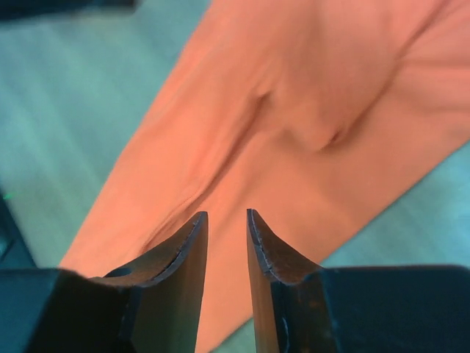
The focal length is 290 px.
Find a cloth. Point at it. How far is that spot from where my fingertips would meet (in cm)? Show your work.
Where the fingertips would meet: pixel (226, 216), depth ≈ 14.9 cm
Cloth: pixel (302, 112), depth ≈ 21.7 cm
Ahead = object depth - fingertip depth = 21.7 - 14.9 = 6.8 cm
Right of the fingertips ≈ 5.5 cm
Down from the fingertips ≈ -6.9 cm
Distance = sqrt(ahead^2 + right^2 + down^2) = sqrt(6.8^2 + 5.5^2 + (-6.9)^2) = 11.1 cm
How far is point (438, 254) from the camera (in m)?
0.182
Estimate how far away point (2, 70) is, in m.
0.457
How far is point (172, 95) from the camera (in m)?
0.276
